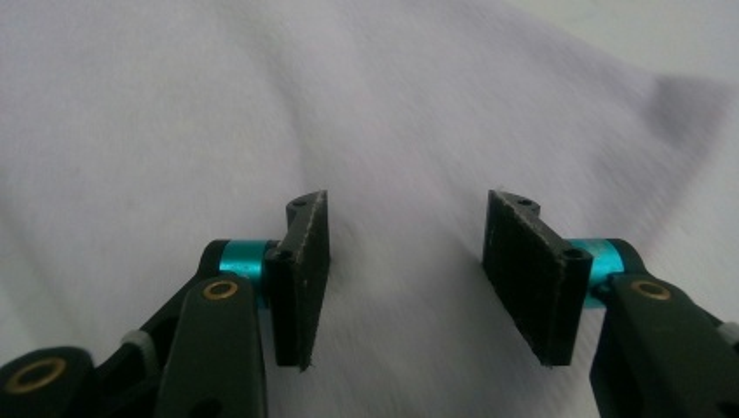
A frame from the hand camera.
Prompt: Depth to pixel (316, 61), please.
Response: 6.4 inches

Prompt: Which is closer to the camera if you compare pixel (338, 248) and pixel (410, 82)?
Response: pixel (338, 248)

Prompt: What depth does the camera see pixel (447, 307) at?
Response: 4.4 inches

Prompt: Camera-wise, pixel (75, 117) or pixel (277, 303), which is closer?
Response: pixel (277, 303)

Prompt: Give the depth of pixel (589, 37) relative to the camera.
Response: 6.7 inches

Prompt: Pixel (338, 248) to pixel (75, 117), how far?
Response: 4.6 inches

